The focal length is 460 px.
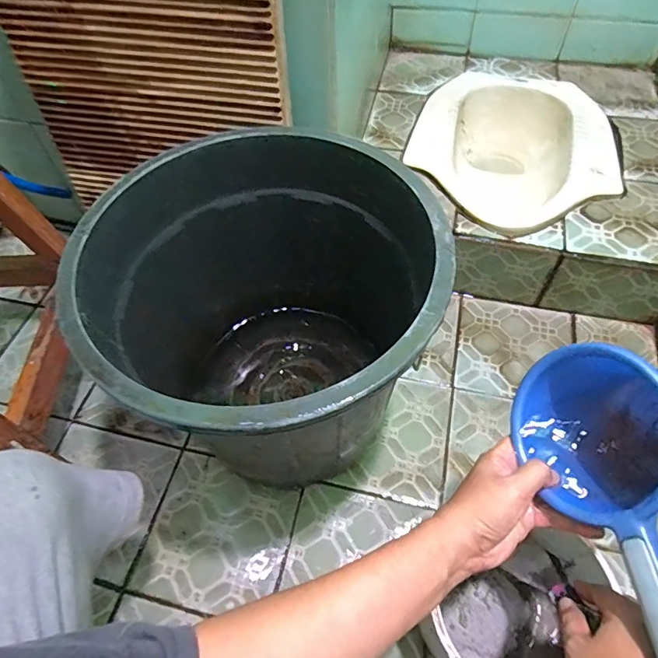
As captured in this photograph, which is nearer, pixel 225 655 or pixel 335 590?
pixel 225 655

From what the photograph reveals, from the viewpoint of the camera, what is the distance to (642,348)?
78.8 cm

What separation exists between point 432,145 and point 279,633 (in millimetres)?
855

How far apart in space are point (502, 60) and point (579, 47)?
168 millimetres

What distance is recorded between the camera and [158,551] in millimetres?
649

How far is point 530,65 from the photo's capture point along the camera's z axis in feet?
3.54

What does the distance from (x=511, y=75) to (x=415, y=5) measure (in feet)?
0.89

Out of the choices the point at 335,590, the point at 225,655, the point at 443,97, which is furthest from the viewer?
the point at 443,97

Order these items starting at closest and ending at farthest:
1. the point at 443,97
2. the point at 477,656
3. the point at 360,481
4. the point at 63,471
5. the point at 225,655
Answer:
the point at 225,655 < the point at 63,471 < the point at 477,656 < the point at 360,481 < the point at 443,97

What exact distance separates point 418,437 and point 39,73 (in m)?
0.75

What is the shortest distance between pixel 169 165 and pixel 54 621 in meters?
0.45

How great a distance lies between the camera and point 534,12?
3.381 ft

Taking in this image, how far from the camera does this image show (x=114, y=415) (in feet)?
2.55

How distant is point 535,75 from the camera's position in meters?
1.04

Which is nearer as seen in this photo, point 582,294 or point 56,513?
point 56,513

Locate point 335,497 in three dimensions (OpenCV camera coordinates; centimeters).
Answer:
(1.0, 24.7, 67.2)

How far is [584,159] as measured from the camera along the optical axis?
0.86 meters

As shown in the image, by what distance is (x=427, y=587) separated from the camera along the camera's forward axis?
14.13 inches

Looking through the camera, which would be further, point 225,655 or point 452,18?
point 452,18

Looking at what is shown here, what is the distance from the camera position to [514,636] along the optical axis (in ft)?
1.81

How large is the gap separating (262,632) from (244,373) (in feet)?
1.59

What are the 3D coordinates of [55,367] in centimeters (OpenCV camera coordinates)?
(-38.8, 5.5, 65.0)

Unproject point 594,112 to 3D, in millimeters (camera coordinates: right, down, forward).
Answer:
(549, -447, 946)
